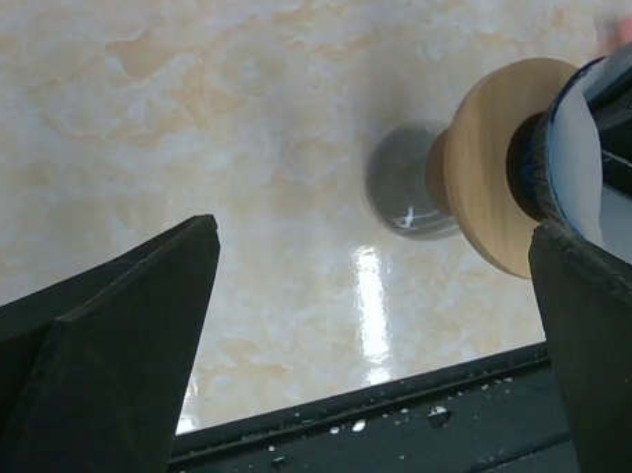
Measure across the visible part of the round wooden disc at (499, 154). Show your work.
True size: about 10.1 cm
Opposite edges: (478, 252), (519, 63)
Apparent size = sqrt((519 - 478)^2 + (252 - 63)^2) = 193 px
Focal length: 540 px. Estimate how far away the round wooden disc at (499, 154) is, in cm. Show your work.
Depth = focal length * true size / apparent size = 540 * 10.1 / 193 = 28.3 cm
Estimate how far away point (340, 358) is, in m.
0.382
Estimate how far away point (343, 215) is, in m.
0.391
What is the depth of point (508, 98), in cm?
28.0
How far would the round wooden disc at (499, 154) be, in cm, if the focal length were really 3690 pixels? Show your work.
Depth = focal length * true size / apparent size = 3690 * 10.1 / 193 = 193.1 cm
